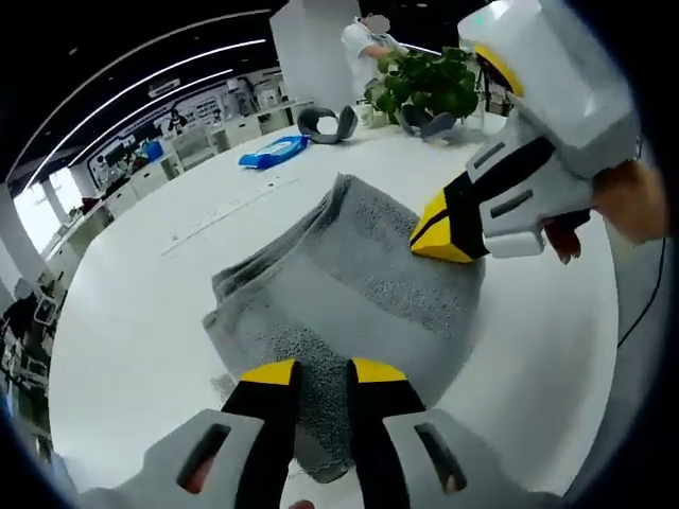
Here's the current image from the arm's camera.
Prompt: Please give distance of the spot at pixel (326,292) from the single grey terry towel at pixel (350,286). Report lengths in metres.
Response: Taking depth into account, the spot at pixel (326,292) and the single grey terry towel at pixel (350,286) are 0.018 metres apart.

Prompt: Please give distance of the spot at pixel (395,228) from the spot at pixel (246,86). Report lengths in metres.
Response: Taking depth into account, the spot at pixel (395,228) and the spot at pixel (246,86) are 6.372 metres apart.

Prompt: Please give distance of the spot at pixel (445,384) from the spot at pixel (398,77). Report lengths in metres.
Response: Taking depth into account, the spot at pixel (445,384) and the spot at pixel (398,77) are 0.697 metres apart.

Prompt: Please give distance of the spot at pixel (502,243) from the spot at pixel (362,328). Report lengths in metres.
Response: Taking depth into account, the spot at pixel (502,243) and the spot at pixel (362,328) are 0.095 metres apart.

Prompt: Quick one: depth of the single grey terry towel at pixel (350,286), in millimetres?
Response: Seen from the camera, the single grey terry towel at pixel (350,286) lies at a depth of 158 millimetres.

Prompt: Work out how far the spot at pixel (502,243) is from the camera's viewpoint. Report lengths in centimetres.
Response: From the viewpoint of this photo, the spot at pixel (502,243) is 8.3 centimetres away.

